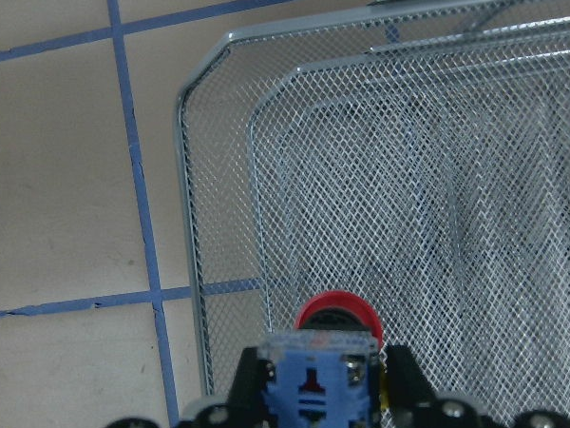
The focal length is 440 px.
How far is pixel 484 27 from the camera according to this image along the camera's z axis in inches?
8.73

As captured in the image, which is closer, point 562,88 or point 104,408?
point 562,88

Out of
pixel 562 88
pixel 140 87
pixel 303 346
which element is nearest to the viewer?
pixel 303 346

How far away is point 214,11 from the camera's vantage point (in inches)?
14.88

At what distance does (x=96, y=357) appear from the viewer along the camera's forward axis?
0.404 meters

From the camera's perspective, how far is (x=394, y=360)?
145 mm

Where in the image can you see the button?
(337,314)

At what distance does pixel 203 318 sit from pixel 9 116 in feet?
1.048

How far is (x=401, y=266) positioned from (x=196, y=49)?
0.826 feet

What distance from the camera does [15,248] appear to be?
41.3 cm

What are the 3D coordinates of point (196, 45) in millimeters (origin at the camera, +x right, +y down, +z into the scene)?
(-77, -147, 382)

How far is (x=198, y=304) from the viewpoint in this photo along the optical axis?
0.220m

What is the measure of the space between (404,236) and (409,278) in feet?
0.106

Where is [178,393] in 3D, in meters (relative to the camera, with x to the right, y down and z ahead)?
(-0.095, 0.159, 0.394)

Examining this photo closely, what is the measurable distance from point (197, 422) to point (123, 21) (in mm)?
378

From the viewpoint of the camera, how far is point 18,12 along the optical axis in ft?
1.334

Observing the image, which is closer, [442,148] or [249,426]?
[249,426]

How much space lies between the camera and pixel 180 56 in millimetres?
384
